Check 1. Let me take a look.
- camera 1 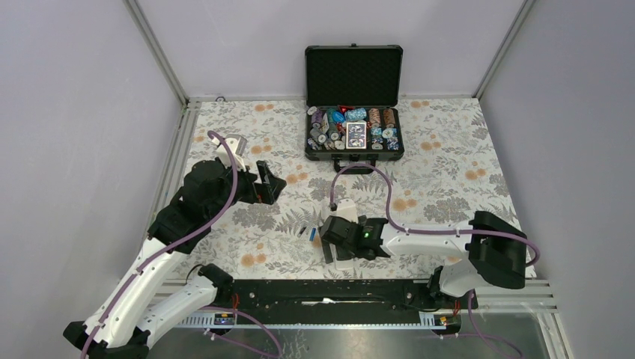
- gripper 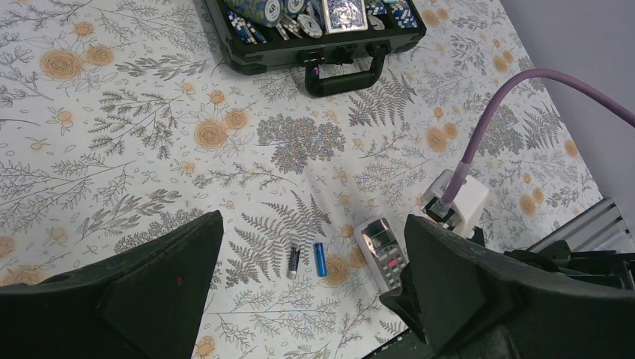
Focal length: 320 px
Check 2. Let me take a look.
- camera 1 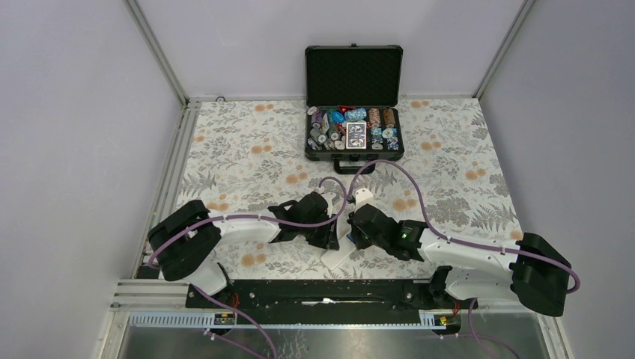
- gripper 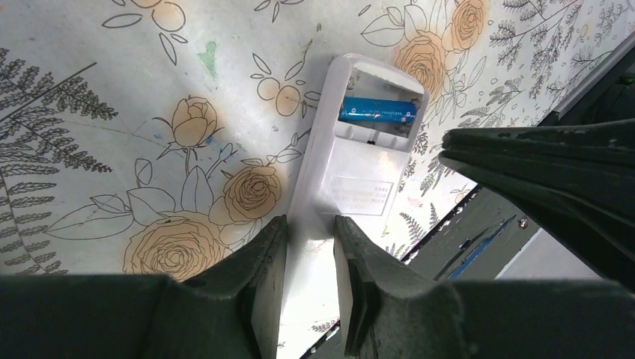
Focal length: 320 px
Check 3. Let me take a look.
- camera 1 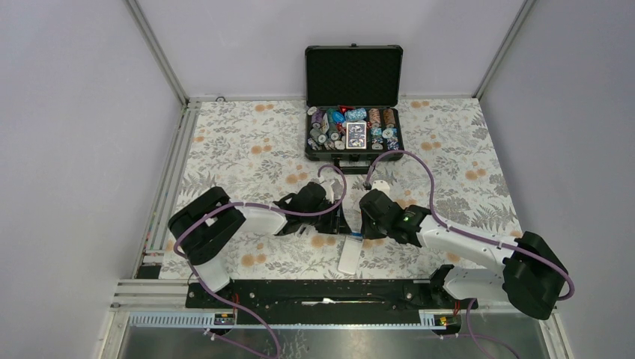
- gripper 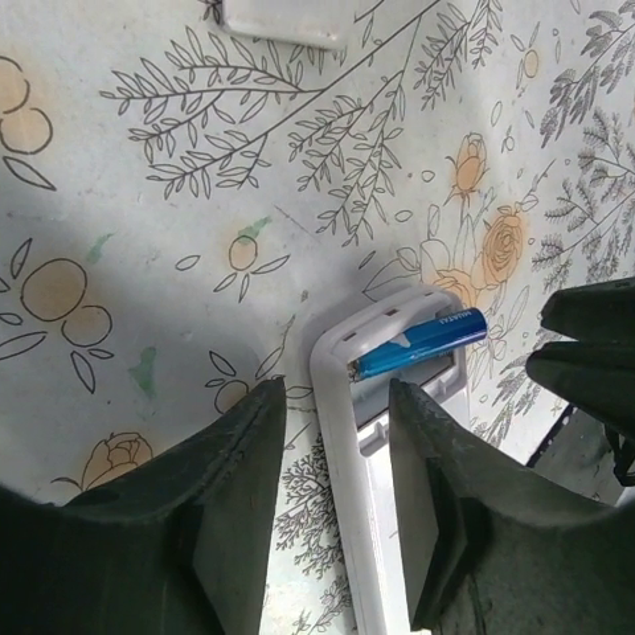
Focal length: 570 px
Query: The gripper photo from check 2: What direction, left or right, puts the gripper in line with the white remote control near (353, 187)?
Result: Right
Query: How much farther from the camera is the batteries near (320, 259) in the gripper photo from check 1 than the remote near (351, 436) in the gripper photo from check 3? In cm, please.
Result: 25.9 cm
